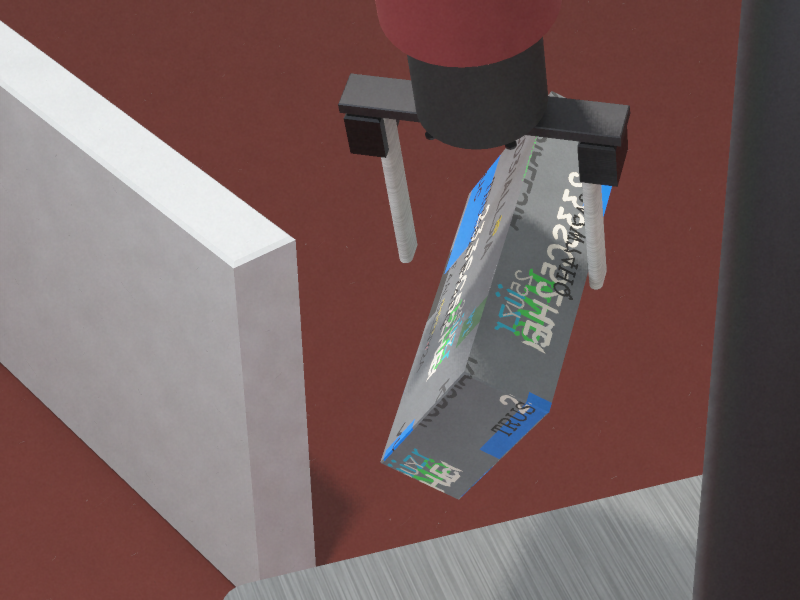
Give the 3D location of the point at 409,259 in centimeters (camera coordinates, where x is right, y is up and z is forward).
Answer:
(0.4, 1.9, 94.8)

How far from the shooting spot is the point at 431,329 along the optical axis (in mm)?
974

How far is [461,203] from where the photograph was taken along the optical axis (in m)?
2.671

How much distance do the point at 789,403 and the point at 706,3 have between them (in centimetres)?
270.9

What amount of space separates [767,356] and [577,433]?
187.1 centimetres

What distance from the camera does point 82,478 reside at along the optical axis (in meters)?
2.257

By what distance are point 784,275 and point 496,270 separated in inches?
18.87

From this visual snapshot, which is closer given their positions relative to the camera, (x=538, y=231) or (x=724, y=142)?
(x=538, y=231)

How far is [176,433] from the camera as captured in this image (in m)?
2.078

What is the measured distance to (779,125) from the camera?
40.8 centimetres

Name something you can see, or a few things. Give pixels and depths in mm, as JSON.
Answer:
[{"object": "box", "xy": [496, 319], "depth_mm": 889}]

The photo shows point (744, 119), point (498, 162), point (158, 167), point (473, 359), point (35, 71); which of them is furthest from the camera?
point (35, 71)

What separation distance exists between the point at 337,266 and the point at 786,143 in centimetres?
216.2

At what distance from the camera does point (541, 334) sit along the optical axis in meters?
0.895

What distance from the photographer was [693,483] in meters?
1.182

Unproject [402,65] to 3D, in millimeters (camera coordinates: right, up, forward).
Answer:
(4, 336, 2956)

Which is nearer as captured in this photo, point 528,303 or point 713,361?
point 713,361

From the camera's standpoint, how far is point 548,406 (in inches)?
34.57
